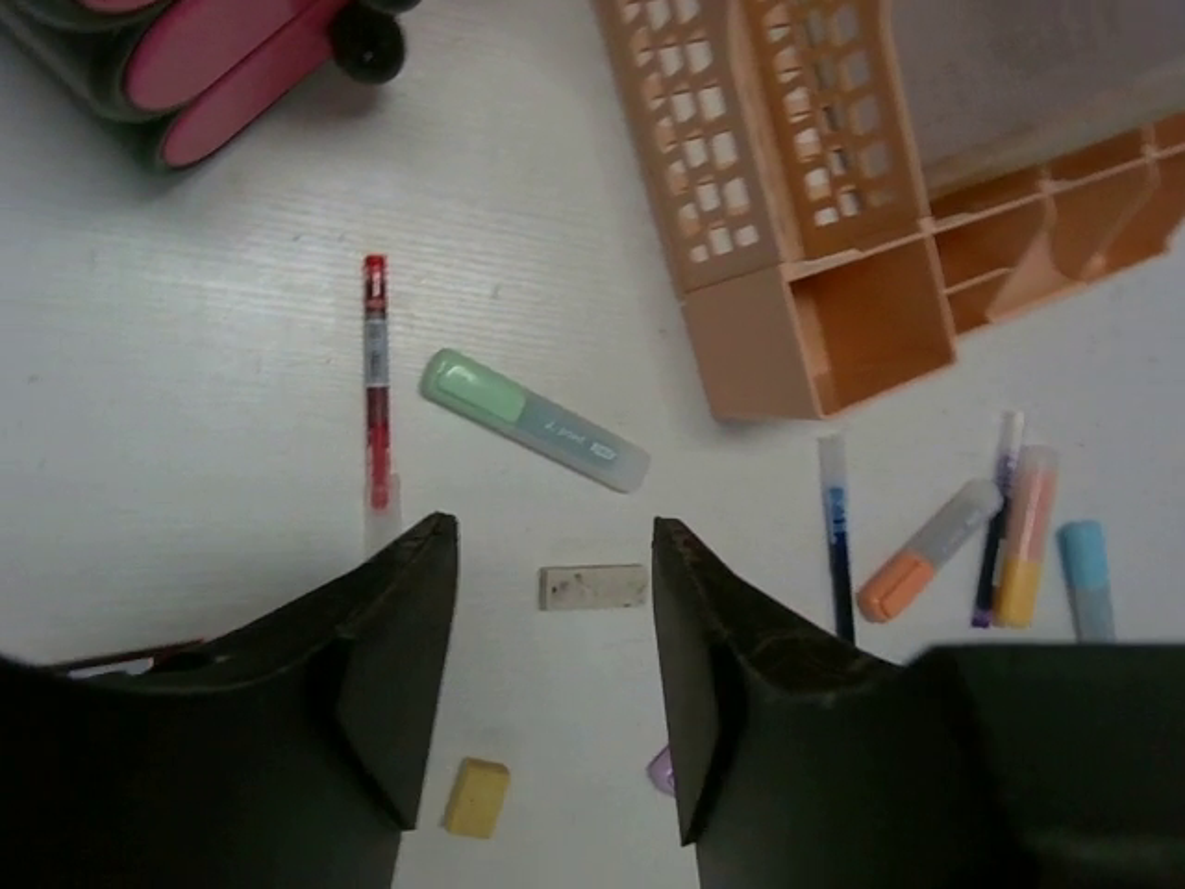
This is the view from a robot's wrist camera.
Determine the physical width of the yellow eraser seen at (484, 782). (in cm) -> 2.4 cm
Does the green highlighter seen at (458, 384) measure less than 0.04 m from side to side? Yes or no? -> yes
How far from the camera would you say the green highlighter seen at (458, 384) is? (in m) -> 0.330 m
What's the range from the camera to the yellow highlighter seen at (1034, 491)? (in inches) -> 18.3 in
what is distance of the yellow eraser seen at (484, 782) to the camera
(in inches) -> 13.6 in
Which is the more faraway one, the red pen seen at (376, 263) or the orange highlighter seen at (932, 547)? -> the orange highlighter
